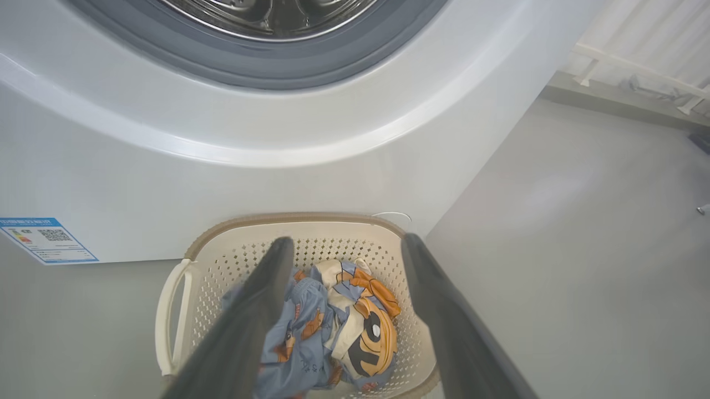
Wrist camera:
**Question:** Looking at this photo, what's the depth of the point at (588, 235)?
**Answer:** Approx. 73.5 centimetres

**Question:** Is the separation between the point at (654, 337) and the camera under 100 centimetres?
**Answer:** Yes

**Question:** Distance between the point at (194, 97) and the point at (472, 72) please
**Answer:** Approx. 26.4 centimetres

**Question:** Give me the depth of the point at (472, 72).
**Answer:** Approx. 26.6 centimetres

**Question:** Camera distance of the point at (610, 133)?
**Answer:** Approx. 127.2 centimetres

